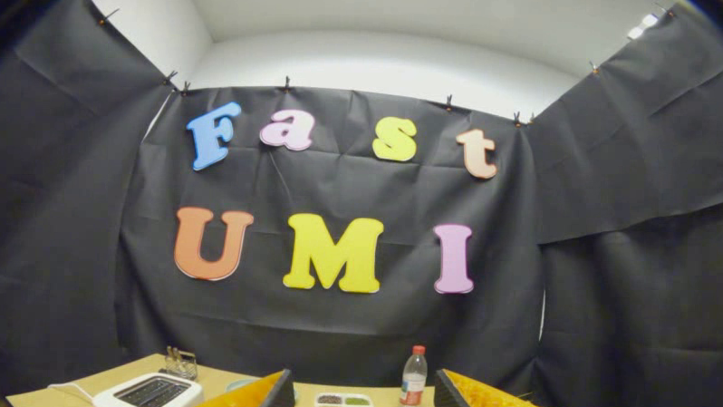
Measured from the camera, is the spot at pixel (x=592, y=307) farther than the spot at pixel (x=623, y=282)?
Yes.
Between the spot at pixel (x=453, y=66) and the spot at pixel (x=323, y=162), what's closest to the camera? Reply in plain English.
Should be the spot at pixel (x=323, y=162).
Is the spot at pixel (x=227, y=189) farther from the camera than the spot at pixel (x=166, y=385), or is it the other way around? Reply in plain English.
The spot at pixel (x=227, y=189), by depth.
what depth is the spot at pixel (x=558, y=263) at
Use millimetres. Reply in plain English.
About 934 mm from the camera.
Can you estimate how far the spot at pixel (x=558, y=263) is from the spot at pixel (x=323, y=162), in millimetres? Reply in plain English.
approx 1056 mm
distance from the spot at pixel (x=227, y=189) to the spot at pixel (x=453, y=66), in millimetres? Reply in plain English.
approx 1523 mm
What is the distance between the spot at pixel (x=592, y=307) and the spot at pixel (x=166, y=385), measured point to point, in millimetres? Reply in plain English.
Somewhere around 1187 mm.
